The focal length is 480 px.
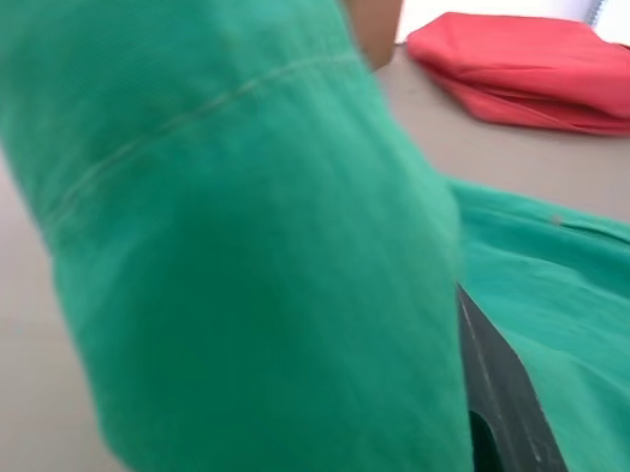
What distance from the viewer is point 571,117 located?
1.255 ft

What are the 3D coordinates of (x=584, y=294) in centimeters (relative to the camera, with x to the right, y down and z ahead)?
(13.2, 2.9, 22.7)

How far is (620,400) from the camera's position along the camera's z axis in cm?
16.6

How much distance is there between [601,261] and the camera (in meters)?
0.243

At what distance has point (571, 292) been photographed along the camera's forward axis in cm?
22.8

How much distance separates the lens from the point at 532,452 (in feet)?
0.195

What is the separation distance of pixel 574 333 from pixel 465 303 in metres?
0.164

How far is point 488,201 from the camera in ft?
0.884

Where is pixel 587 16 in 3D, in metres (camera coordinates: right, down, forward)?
(0.361, -0.292, 0.612)

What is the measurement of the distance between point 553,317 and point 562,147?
20.2 centimetres

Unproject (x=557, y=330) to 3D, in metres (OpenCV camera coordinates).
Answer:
(0.108, 0.042, 0.207)

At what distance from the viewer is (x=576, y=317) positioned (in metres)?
0.215

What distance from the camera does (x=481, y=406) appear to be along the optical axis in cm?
6.4

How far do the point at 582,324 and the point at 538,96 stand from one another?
0.251m

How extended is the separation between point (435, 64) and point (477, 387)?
0.432 meters

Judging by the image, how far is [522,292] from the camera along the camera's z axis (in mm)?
228
